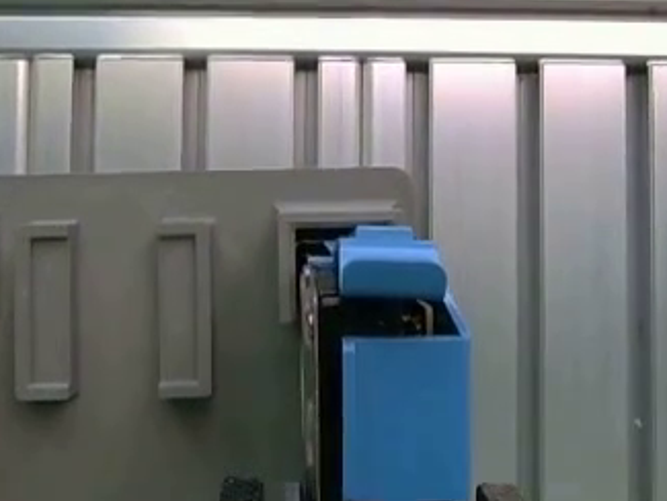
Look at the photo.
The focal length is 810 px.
**Question:** Which one is closer to the lens, the point at <331, 384> or the point at <226, 33>, in this image? Tell me briefly.
**Answer:** The point at <331, 384>, I think.

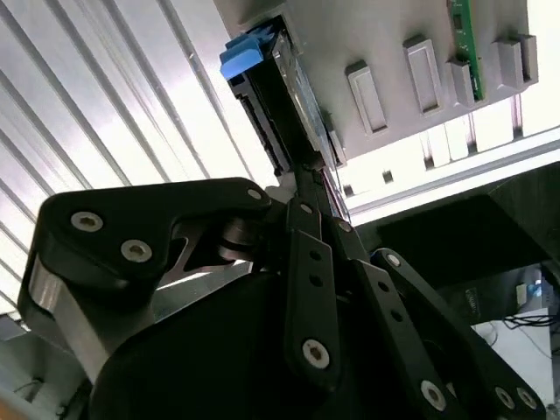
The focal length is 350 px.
**Question:** Which one is closer to the lens, the point at <495, 388> or the point at <87, 66>, in this image? Tell me briefly.
**Answer:** The point at <495, 388>, I think.

